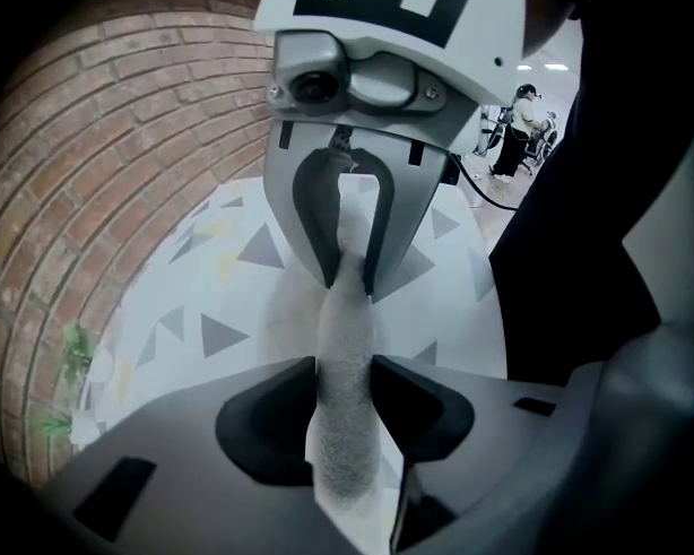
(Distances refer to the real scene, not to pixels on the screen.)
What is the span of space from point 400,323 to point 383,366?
0.202ft

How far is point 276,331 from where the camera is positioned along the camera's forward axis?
6.01 inches

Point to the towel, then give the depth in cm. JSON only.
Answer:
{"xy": [349, 322], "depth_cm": 12.1}

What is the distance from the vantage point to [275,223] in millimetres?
250

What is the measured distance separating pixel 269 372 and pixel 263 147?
2.343 ft

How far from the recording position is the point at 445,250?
7.57 inches

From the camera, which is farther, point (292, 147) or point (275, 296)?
point (275, 296)

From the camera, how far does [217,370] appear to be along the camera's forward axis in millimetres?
131

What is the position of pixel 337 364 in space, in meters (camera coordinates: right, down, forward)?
(-0.006, 0.059, 0.108)

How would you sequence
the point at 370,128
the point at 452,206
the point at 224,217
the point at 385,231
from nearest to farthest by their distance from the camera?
the point at 370,128 < the point at 385,231 < the point at 452,206 < the point at 224,217

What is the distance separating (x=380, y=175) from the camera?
0.08 meters

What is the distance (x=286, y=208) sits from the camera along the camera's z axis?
95mm

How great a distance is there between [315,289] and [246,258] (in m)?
0.12

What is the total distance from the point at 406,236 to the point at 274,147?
3.54 inches

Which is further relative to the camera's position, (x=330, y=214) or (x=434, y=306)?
(x=434, y=306)

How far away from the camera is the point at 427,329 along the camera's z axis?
14.3 centimetres

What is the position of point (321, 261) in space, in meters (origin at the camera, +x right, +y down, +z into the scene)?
(-0.017, -0.011, 0.113)

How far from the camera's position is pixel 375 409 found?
96 mm
